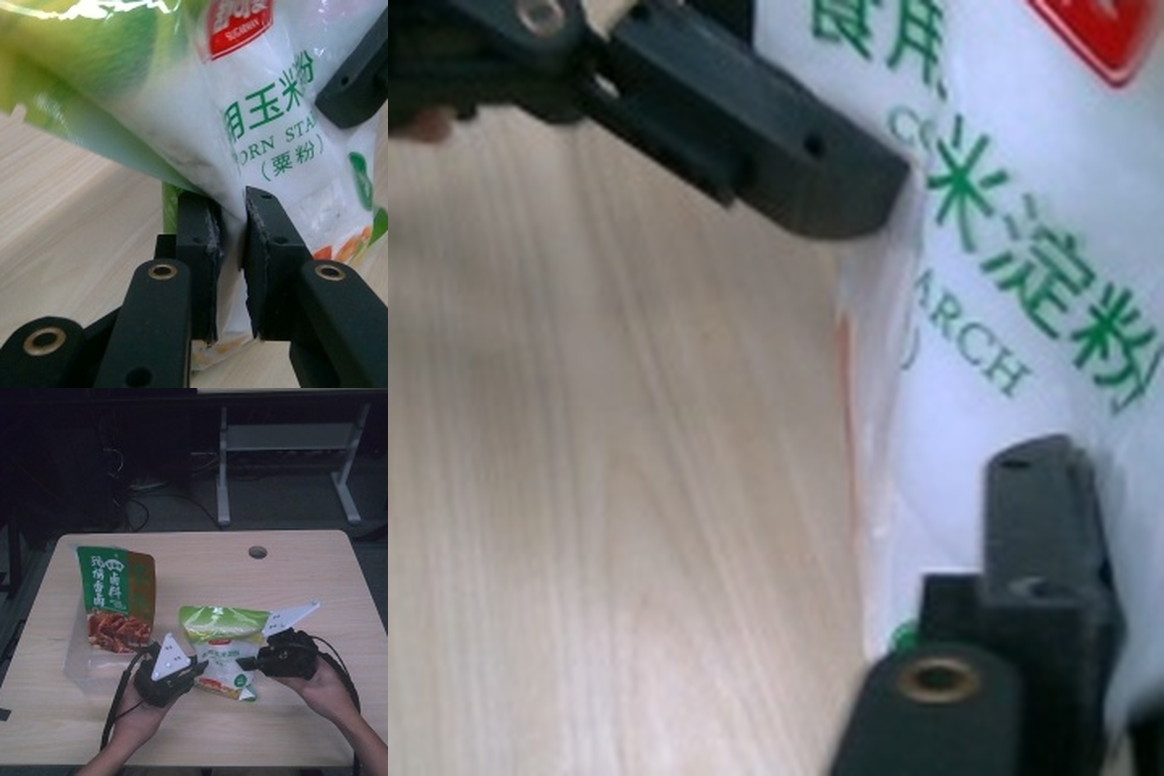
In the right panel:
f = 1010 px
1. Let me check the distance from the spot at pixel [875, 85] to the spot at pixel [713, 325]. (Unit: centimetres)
14 centimetres
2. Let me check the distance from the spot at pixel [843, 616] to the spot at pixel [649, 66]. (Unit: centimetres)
12 centimetres
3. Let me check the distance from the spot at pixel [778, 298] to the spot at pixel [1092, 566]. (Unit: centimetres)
19 centimetres
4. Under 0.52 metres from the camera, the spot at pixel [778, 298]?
yes
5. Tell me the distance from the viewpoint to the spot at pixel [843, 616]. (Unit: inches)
8 inches
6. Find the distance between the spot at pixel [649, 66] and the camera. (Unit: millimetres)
135 millimetres
